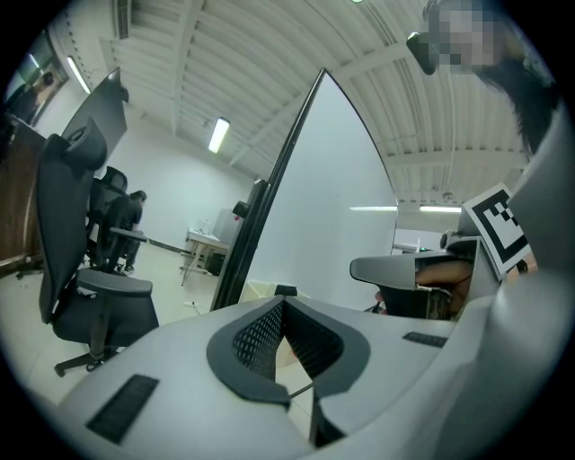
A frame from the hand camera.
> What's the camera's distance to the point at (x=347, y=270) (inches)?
approximately 26.1 inches
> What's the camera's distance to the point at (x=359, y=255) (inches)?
approximately 28.8 inches
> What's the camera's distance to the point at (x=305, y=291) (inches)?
approximately 18.6 inches
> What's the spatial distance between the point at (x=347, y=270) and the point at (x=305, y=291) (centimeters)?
approximately 31.4 centimeters
